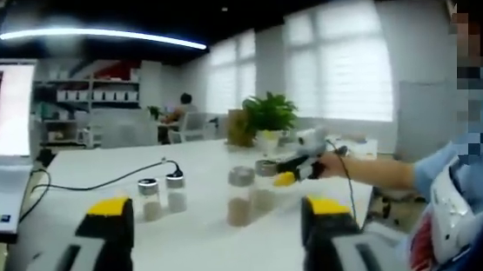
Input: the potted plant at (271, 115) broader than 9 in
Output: yep
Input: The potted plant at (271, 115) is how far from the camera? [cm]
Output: about 105.2 cm
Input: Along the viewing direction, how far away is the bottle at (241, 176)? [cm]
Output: about 33.6 cm
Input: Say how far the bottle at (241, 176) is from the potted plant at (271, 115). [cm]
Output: about 77.9 cm
